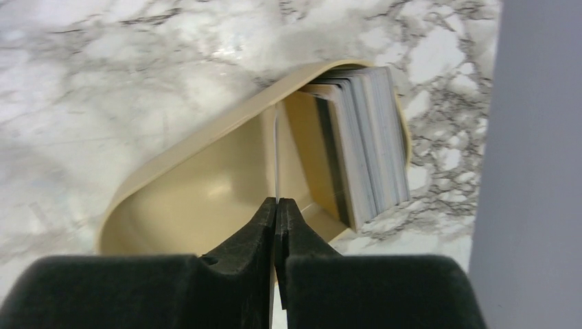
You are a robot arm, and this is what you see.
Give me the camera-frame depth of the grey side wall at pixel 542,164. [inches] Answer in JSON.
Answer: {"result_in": 10.9}
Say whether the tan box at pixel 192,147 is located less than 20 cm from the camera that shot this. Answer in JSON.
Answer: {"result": true}
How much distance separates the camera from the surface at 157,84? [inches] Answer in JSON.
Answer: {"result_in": 6.7}
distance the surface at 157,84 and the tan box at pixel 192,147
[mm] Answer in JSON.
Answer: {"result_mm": 47}
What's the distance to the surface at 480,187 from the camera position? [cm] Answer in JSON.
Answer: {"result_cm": 32.0}
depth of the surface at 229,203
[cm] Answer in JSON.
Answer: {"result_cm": 20.4}
